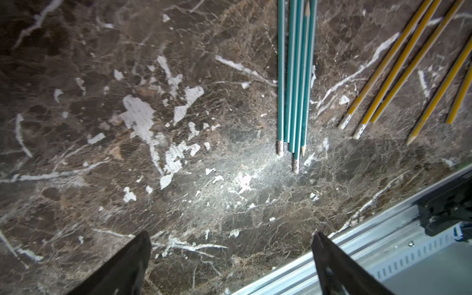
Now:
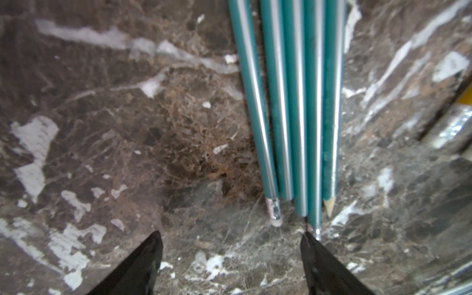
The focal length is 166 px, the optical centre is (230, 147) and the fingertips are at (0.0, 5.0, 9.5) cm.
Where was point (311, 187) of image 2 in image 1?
[297, 137]
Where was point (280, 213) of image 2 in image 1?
[282, 149]
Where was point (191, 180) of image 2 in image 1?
[248, 127]
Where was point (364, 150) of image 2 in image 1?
[317, 127]
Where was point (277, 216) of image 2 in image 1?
[282, 150]
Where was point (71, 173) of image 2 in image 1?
[198, 113]
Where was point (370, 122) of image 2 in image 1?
[319, 115]
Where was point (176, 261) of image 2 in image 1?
[226, 176]
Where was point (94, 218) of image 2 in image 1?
[197, 140]
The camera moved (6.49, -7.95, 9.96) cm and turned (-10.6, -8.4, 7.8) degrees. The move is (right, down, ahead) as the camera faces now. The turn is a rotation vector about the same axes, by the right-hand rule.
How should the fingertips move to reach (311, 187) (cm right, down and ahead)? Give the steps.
Same point in image 1: (297, 137)
Lens distortion: small
Without the rotation = (297, 137) rotated by (10.6, 8.4, -7.8) degrees = (326, 92)
Disparity in y = 92 − 187 = -95 px
Pixels from centre = 92 − 147 = -55 px
Depth = (focal length × move down − pixels from centre × move ahead) / disparity = (166 × (-7.95) − (-55) × 9.96) / (-95) = (-1319.7 − (-547.8)) / (-95) = -771.9 / (-95) = 8.1 cm
Right of the camera ≈ 4.0 cm
Down from the camera ≈ 1.8 cm
From the fingertips = (right, down, depth) − fingertips = (4.0, 1.8, 8.1) − (0.0, 5.0, 9.5) = (4.0, -3.2, -1.4) cm
Between the fingers? no
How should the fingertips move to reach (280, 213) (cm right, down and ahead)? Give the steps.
Same point in image 1: (282, 149)
Lens distortion: small
Without the rotation = (282, 149) rotated by (10.6, 8.4, -7.8) degrees = (309, 108)
Disparity in y = 108 − 213 = -105 px
Pixels from centre = 108 − 147 = -39 px
Depth = (focal length × move down − pixels from centre × move ahead) / disparity = (166 × (-7.95) − (-39) × 9.96) / (-105) = (-1319.7 − (-388.44)) / (-105) = -931.26 / (-105) = 8.9 cm
Right of the camera ≈ 2.7 cm
Down from the camera ≈ 3.3 cm
From the fingertips = (right, down, depth) − fingertips = (2.7, 3.3, 8.9) − (0.0, 5.0, 9.5) = (2.7, -1.7, -0.6) cm
Between the fingers? no
